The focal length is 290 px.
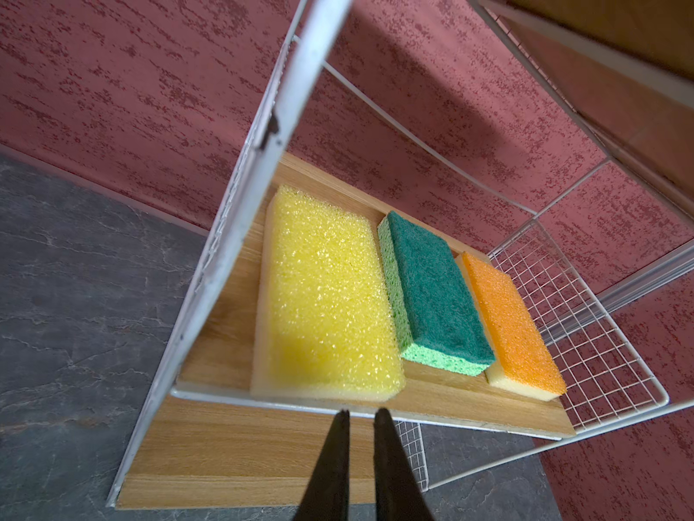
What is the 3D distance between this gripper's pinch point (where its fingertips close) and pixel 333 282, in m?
0.076

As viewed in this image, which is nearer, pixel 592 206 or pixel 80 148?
pixel 80 148

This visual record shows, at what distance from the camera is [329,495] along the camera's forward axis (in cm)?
6.3

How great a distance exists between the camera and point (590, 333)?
0.635 m

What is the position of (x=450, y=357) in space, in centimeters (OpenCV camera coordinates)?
(6.7, 5.8, 18.6)

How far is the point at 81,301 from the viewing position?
1.089ft

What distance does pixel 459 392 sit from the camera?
189 mm

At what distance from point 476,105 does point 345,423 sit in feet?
1.264

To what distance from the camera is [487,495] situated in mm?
465

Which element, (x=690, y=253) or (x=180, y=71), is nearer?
(x=180, y=71)

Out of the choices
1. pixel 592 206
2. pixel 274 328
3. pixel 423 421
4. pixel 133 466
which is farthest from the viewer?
pixel 592 206

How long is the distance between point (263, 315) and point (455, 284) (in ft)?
0.504

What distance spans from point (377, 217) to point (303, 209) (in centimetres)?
10.6

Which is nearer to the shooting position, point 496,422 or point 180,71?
point 496,422

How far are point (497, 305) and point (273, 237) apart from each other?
0.195 metres

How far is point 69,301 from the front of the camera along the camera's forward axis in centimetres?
32.6

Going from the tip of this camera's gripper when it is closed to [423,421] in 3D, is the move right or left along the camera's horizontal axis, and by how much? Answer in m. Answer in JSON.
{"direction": "right", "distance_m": 0.041}

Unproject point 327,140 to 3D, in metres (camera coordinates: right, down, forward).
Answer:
(-0.025, -0.149, 0.391)

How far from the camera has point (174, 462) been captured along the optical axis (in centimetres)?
28.2

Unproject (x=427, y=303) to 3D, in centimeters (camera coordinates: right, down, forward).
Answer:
(5.3, 2.6, 19.0)

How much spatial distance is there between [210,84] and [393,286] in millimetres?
317

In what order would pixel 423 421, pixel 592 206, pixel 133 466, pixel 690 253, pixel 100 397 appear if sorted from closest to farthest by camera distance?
1. pixel 423 421
2. pixel 133 466
3. pixel 100 397
4. pixel 592 206
5. pixel 690 253

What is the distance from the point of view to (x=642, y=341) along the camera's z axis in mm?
559

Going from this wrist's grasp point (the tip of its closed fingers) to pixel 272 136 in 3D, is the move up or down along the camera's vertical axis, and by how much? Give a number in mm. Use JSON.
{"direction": "up", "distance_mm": 69}

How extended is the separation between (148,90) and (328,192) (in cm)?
27.6

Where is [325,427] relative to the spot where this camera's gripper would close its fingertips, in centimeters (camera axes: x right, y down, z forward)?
(-3.1, 14.7, 28.2)

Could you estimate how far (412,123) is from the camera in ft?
1.217
